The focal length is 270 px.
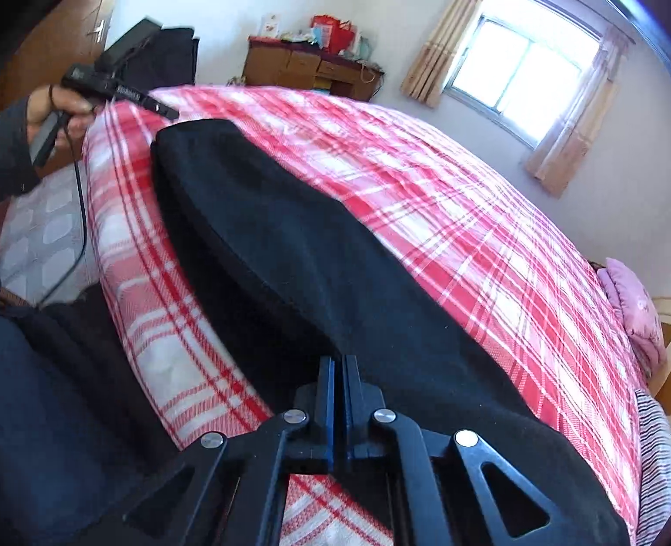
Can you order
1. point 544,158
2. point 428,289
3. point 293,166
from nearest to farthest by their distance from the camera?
point 428,289 < point 293,166 < point 544,158

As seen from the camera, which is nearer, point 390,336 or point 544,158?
point 390,336

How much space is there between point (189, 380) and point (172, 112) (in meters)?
0.325

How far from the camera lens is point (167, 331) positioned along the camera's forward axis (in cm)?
16.3

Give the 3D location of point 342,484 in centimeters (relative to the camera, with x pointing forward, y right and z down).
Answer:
(12.5, 0.4, 12.8)

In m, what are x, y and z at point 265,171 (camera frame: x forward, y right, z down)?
(0.281, -0.078, -0.116)

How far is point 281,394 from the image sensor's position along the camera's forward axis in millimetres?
154

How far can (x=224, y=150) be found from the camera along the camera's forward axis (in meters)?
0.282

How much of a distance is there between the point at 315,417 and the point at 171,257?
7.69 inches

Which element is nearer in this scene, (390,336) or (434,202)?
(390,336)

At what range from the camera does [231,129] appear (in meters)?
0.320

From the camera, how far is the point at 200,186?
0.219m

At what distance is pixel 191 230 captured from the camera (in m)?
0.217

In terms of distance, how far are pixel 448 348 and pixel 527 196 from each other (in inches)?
87.60

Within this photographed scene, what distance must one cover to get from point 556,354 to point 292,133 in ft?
1.866

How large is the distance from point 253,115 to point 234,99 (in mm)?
104

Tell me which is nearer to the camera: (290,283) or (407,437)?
(407,437)

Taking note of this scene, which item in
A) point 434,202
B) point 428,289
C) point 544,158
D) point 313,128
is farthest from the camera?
point 544,158

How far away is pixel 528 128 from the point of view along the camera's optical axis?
1550mm

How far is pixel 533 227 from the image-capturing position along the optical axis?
0.702m

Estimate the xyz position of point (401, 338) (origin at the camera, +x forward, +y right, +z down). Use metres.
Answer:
(0.194, 0.050, 0.049)

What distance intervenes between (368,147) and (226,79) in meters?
2.030

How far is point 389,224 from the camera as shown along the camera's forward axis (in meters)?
0.328
